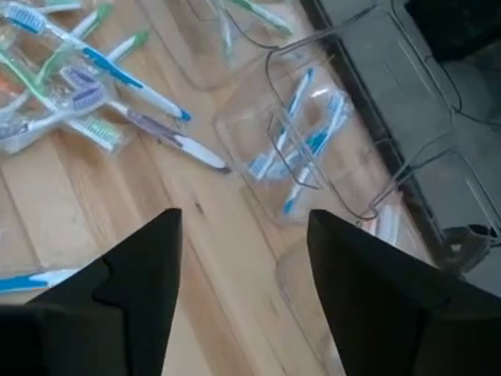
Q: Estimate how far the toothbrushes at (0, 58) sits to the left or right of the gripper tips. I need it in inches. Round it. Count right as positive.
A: -7
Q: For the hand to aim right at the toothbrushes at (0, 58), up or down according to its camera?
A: up
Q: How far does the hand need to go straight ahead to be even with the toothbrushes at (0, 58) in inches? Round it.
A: 9
